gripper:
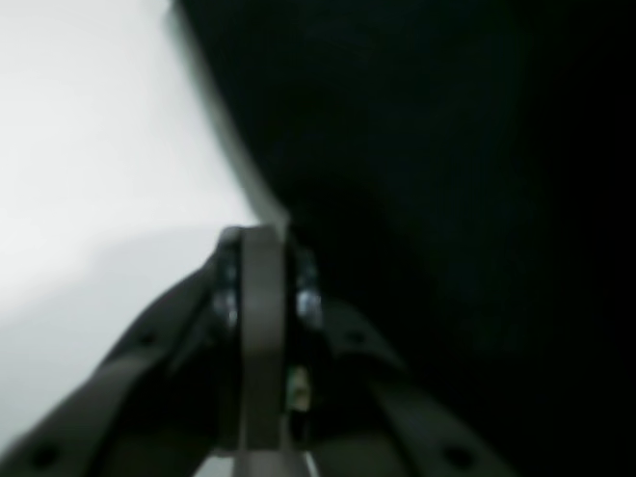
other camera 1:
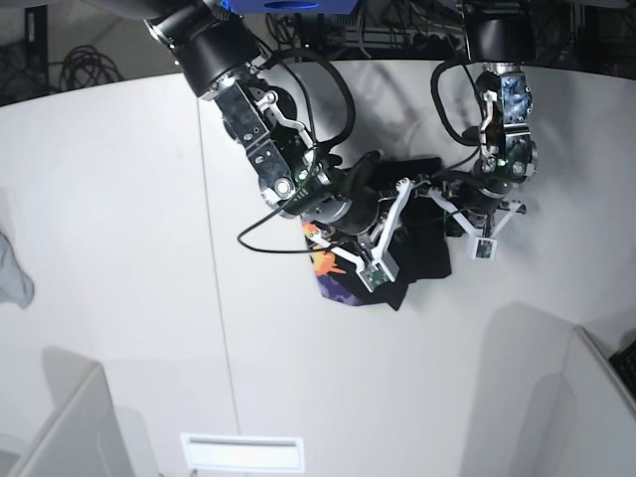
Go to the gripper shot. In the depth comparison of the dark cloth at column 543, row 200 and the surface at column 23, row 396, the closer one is the surface at column 23, row 396.
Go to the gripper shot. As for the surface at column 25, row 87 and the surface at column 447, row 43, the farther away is the surface at column 447, row 43.
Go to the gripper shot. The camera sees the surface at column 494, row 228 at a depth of 14.6 centimeters.
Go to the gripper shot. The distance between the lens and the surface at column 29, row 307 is 11.3 centimeters.
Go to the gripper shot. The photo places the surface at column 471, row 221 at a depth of 14.6 centimeters.
